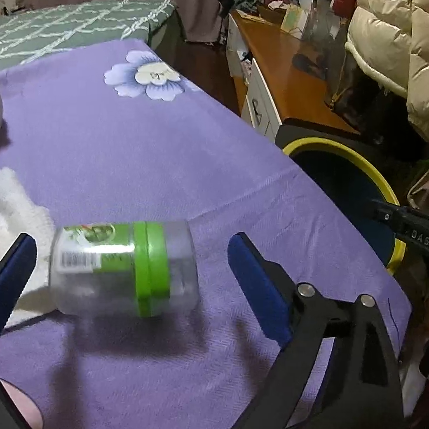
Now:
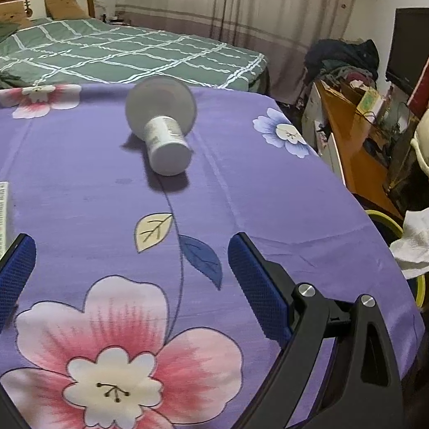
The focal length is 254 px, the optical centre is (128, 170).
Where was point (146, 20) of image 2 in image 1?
[47, 0]
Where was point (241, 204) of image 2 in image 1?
[52, 199]
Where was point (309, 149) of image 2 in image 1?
[184, 85]
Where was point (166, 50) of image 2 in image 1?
[61, 25]
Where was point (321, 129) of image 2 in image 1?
[245, 58]
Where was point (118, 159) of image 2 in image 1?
out of view
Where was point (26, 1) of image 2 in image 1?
out of view
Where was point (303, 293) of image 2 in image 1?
on the gripper
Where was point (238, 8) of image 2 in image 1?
out of view
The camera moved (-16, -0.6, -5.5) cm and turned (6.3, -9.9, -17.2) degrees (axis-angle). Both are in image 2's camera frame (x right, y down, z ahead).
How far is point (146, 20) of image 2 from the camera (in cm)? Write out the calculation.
Match in image 1: (47, 0)
Lens distortion: too large to triangulate
Estimated depth ~ 293.8 cm
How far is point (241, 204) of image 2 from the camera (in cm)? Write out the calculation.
Match in image 1: (52, 199)
Lens distortion: too large to triangulate
Estimated depth ~ 26.0 cm
